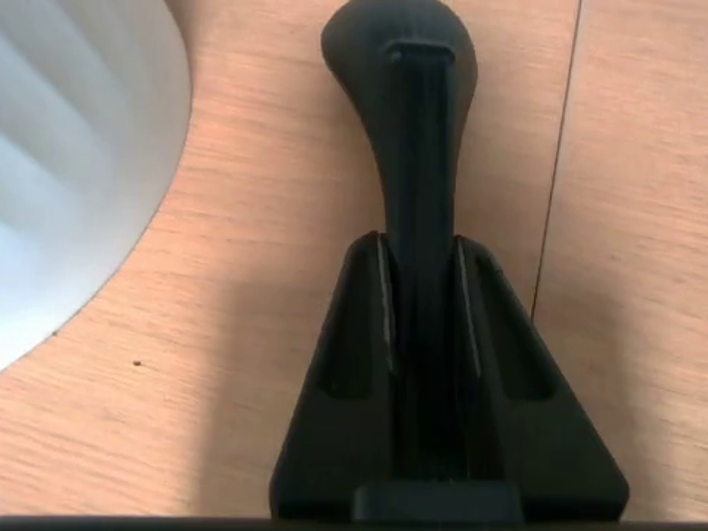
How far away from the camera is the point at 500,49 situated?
0.180 meters

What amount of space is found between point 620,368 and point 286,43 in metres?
0.159

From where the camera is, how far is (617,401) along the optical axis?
0.131 m

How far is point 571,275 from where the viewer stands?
0.477 ft

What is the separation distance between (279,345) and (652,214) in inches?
4.97

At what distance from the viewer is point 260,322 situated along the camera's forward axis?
0.478 ft

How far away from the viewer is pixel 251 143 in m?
0.168

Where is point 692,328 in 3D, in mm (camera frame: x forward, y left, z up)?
(137, -101, -19)

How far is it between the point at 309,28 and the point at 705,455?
189mm

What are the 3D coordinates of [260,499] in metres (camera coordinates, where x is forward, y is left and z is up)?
(0.131, 0.025, -0.063)

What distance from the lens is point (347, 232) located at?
0.507 ft

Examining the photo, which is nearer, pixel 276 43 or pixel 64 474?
pixel 64 474

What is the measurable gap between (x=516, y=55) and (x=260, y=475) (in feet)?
0.555

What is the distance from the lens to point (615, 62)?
177mm

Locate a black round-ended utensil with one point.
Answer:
(400, 74)

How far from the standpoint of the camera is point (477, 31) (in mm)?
181
